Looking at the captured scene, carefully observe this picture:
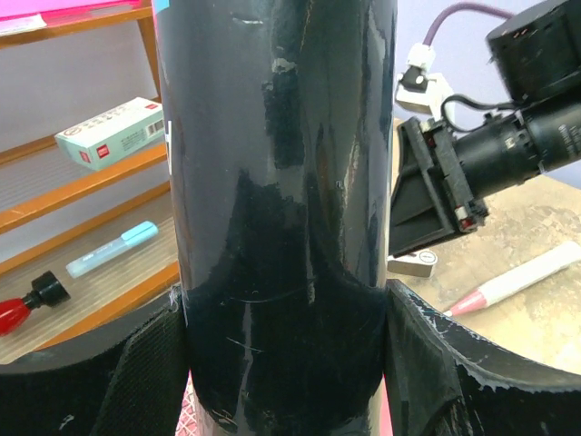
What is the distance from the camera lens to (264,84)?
0.082 meters

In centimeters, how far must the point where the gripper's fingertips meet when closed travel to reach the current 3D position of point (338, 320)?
5.0

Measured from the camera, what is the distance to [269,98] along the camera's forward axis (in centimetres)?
8.3

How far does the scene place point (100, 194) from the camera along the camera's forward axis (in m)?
0.584

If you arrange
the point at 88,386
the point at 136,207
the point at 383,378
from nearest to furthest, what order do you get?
the point at 88,386, the point at 383,378, the point at 136,207

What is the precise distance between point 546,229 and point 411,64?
37.0cm

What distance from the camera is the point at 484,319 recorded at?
0.440 metres

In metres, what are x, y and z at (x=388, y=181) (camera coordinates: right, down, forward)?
(0.026, -0.010, 0.103)

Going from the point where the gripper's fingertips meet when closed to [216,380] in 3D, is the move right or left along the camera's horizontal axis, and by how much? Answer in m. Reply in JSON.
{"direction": "left", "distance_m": 0.024}

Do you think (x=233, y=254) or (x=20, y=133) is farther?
(x=20, y=133)

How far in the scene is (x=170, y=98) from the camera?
0.095m

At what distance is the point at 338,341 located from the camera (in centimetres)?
10.1

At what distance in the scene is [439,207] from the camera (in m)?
0.305

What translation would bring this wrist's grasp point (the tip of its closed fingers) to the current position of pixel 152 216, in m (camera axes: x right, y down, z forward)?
(-0.212, -0.028, 0.459)

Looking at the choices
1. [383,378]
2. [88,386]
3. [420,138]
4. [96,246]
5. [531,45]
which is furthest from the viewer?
[96,246]

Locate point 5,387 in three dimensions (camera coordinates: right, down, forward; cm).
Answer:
(-3.9, 2.3, 5.5)

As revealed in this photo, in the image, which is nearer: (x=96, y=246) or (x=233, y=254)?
(x=233, y=254)

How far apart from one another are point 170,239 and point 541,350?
1.613ft

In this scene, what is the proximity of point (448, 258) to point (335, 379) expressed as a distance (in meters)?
0.457

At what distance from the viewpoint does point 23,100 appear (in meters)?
0.478

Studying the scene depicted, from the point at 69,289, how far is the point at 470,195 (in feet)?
1.573

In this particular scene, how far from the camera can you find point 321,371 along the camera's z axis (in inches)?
4.01

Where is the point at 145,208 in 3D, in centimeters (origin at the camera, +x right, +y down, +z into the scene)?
(-22.3, -1.5, 62.0)

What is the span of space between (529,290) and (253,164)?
1.642ft

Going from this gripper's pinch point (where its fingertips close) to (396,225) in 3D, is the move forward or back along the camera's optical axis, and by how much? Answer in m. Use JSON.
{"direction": "forward", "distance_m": 0.184}

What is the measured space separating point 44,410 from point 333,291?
0.061m
